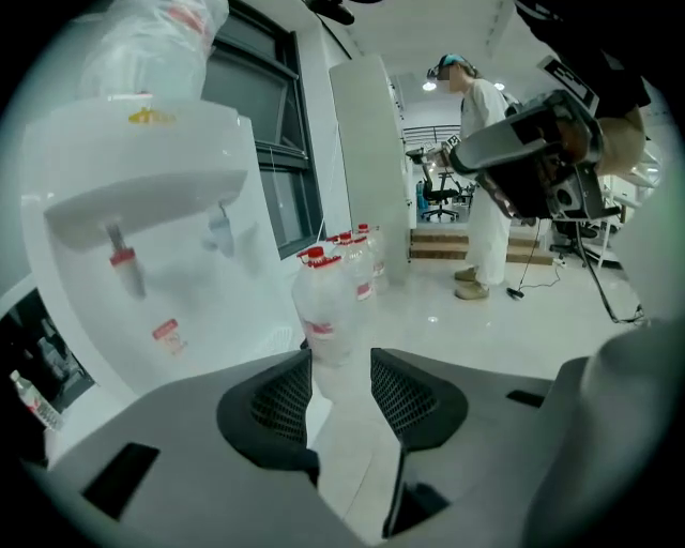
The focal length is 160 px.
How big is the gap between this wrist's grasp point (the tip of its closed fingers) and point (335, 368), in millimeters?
671

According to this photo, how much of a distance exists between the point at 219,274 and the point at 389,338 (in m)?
0.793

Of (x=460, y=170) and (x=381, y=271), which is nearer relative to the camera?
(x=460, y=170)

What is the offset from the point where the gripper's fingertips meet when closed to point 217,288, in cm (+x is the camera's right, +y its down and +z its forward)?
(-19.5, -2.8, 9.8)

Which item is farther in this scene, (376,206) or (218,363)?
(376,206)

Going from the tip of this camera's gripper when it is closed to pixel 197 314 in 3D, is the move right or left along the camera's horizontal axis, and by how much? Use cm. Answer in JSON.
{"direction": "left", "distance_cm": 20.9}

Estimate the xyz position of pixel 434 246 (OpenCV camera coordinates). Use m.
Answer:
(1.146, -0.315, 1.846)

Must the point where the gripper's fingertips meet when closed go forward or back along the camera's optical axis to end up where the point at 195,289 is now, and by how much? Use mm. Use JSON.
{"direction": "forward", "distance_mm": 66}

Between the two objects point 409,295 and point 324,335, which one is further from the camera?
point 409,295

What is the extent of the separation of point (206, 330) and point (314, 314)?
17.04 inches

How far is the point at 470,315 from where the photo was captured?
2.664 ft

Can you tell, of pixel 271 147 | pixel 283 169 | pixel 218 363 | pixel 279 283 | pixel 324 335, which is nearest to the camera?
pixel 218 363

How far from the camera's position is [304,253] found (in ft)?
2.156

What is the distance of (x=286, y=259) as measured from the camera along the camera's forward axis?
106.7cm

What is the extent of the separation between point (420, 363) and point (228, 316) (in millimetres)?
270

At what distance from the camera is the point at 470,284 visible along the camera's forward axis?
0.939 m

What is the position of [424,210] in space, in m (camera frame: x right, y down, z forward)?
(1.667, -1.253, 2.957)

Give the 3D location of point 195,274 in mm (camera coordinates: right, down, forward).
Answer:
(-198, 4, 174)

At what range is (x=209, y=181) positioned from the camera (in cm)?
15.5

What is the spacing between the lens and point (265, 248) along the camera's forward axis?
258mm

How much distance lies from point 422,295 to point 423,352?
1.719 ft

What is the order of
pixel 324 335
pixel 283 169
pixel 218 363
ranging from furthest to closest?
1. pixel 283 169
2. pixel 324 335
3. pixel 218 363

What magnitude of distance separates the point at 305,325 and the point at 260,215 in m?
0.535

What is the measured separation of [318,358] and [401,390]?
0.743m

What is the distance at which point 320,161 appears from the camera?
3.839 ft

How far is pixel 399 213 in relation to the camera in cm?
112.6

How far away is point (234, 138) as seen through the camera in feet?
0.550
